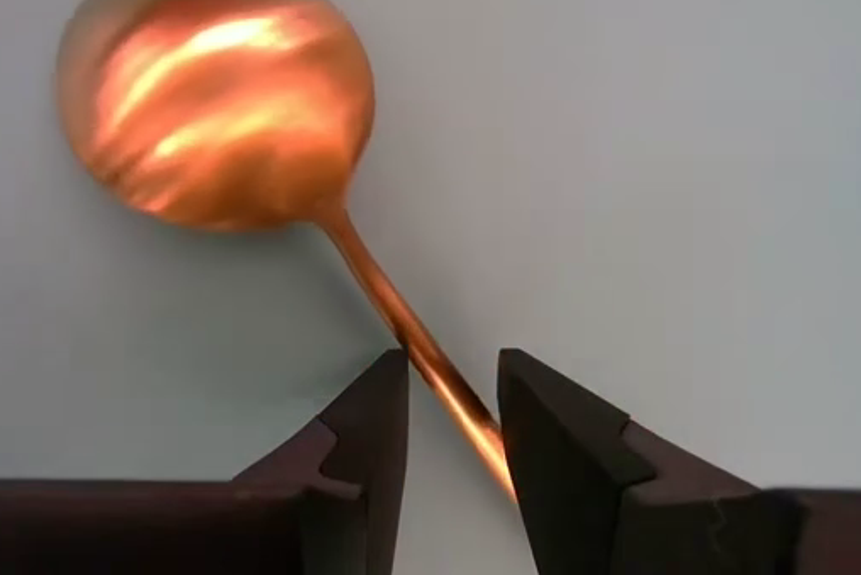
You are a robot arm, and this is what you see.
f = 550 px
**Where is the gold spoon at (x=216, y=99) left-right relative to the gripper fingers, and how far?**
That's 0.038 m to the left.

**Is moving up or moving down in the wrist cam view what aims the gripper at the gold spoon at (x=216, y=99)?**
The answer is up.

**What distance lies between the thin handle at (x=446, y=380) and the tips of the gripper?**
Distance is 0.007 m.

